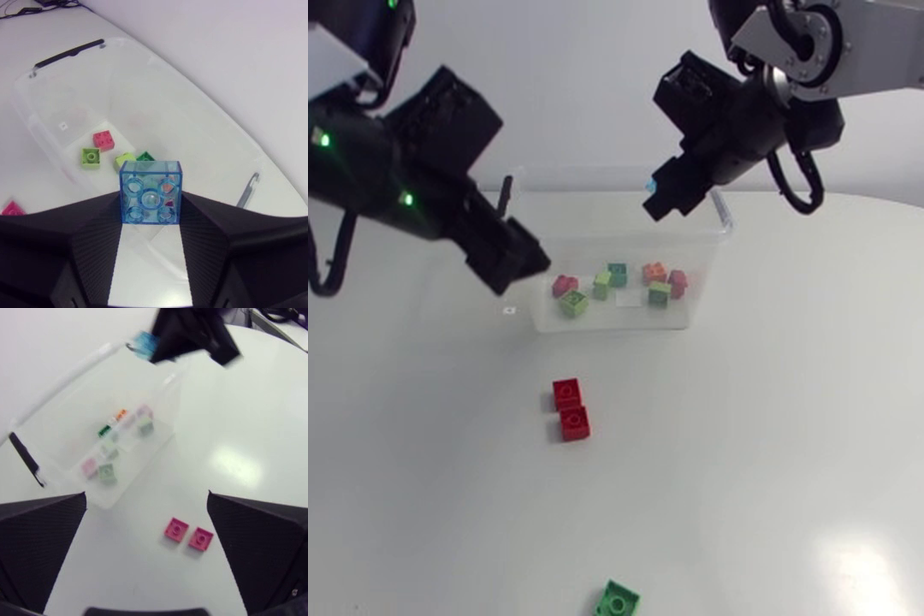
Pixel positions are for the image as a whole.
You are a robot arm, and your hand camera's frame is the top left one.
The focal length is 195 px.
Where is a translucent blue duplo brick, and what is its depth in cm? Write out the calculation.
Location: (150, 192)
Opposite edges: (150, 161), (150, 224)
Apparent size = 224 - 161 = 63 px
Physical size ≈ 3.3 cm
Depth = focal length × physical size / apparent size = 195 × 3.3 / 63 = 10.2 cm
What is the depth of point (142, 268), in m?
0.27
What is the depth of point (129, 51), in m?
0.27
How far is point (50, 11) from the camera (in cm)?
59.1
